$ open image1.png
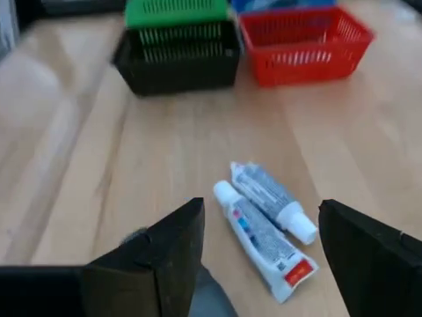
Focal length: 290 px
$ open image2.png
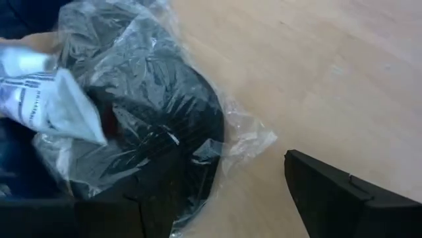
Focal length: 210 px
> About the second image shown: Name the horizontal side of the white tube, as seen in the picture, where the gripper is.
right
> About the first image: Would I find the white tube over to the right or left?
right
